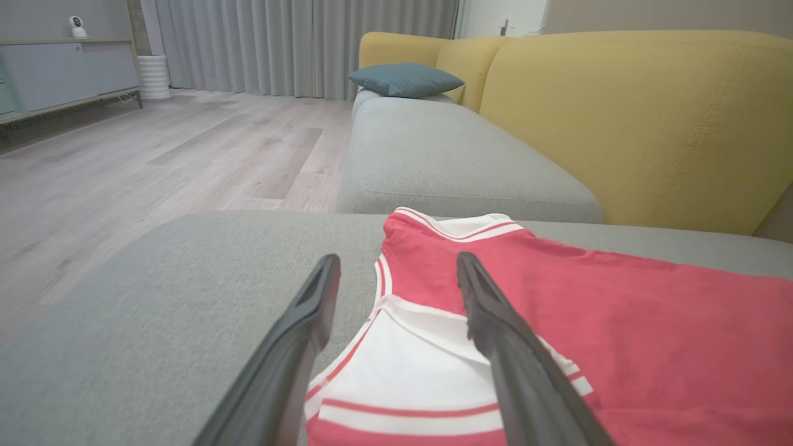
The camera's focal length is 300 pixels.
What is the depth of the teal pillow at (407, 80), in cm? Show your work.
Physical size: about 62.4 cm
Edges: (350, 80), (463, 80)
Size in pixels = 463 - 350 = 113 px
Distance = focal length * physical size / size in pixels = 300 * 62.4 / 113 = 165.7 cm
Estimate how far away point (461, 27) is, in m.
2.84
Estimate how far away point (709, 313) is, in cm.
26.4
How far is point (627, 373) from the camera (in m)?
0.21
